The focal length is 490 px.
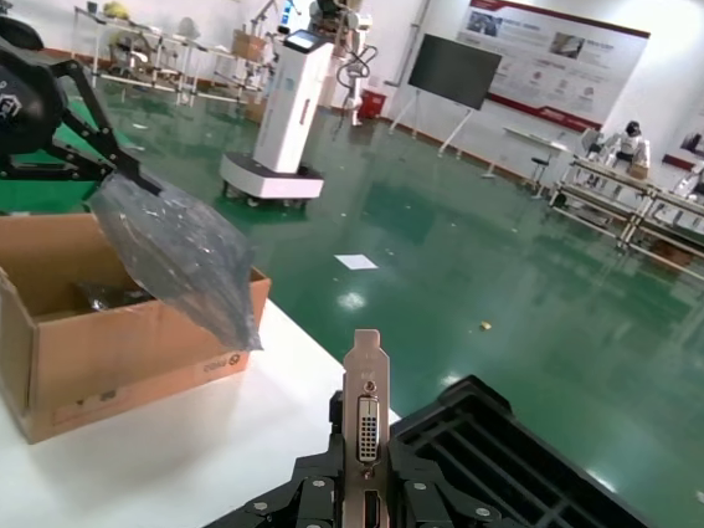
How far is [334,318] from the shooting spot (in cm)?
249.3

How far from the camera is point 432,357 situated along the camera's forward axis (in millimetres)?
2432

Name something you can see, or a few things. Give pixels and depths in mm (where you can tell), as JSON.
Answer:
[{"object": "bracket", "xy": [366, 404]}, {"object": "tray", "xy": [497, 446], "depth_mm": 574}]

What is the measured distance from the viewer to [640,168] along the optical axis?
19.038ft

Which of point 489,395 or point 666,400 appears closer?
point 489,395

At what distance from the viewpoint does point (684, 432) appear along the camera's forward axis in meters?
2.56

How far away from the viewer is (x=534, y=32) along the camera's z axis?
6.46 m

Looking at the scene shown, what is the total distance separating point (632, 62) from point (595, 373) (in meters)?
4.79

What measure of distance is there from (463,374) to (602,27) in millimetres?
5661

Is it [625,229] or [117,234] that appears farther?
[625,229]

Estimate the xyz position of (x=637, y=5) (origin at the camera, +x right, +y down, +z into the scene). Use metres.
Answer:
(3.408, -3.084, 5.885)

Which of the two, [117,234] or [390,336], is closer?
[117,234]

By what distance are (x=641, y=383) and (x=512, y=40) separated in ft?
17.24

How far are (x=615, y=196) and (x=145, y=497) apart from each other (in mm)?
6546

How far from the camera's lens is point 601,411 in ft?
8.21

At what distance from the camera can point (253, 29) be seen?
6105 mm

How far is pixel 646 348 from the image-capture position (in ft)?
11.22

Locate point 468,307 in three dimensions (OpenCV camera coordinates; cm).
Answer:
(74.0, 27.7, 311.2)
